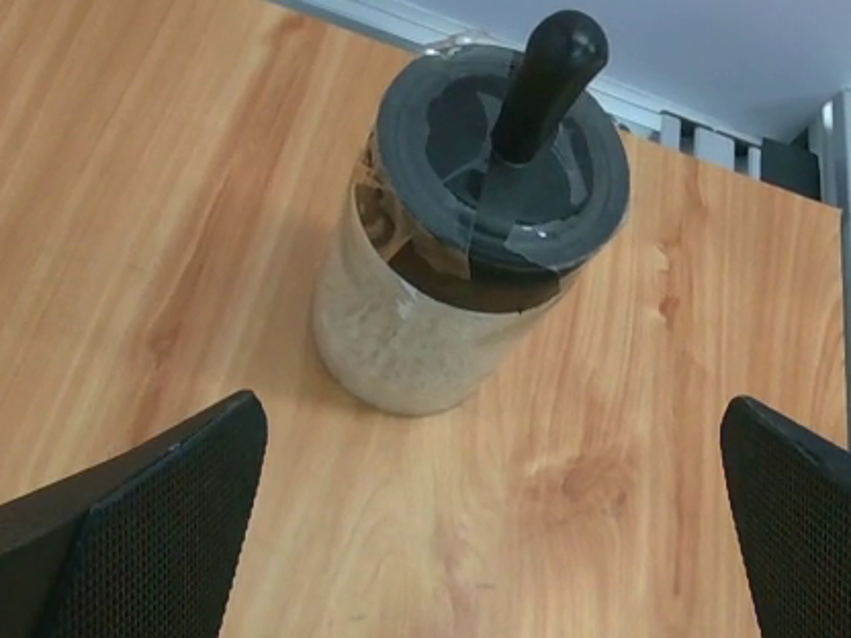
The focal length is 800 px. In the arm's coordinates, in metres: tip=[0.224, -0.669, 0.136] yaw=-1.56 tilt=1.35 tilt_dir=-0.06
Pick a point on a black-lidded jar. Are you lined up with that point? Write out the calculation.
Black-lidded jar: pixel (489, 187)
Where the gripper would land if it went straight down: (384, 544)
Error right in the image ≈ 0.000 m
Error up in the image ≈ 0.056 m
Image right, in the arm's axes = (cos(yaw), sin(yaw)) = (cos(-1.56), sin(-1.56)) = (0.011, -1.000)
Image up, in the arm's axes = (-sin(yaw), cos(yaw)) = (1.000, 0.011)
Move = error right × image right + error up × image up = 0.000 × (0.011, -1.000) + 0.056 × (1.000, 0.011) = (0.056, 0.001) m
Goal = tip + move = (0.224, -0.669) + (0.056, 0.001) = (0.280, -0.668) m
Distance to move = √(0.056² + 0.001²) = 0.056 m
Lined up (within 0.02 m)? 0.056 ≥ 0.02, so no
